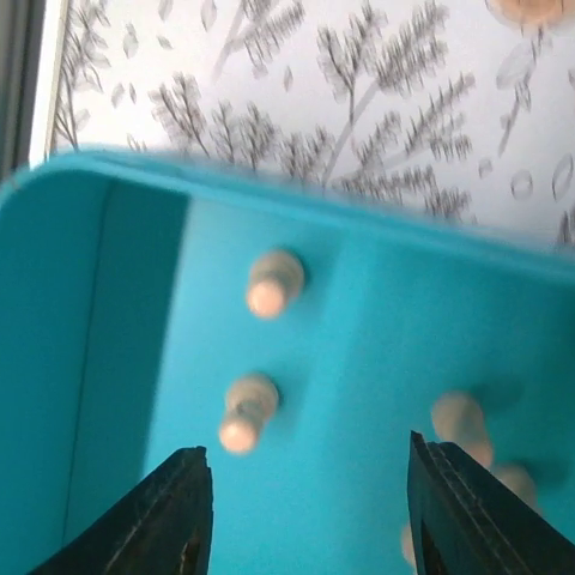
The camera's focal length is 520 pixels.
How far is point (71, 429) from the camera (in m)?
0.170
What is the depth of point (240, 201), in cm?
9.4
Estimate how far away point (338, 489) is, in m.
0.173
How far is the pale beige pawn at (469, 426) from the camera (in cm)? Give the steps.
Actual size: about 1.8 cm
Opposite edges: (435, 405), (489, 438)
Size in the image = sqrt((489 - 435)^2 + (438 - 405)^2) = 63 px
Distance = focal length * actual size / size in the image = 520 * 1.8 / 63 = 14.9 cm
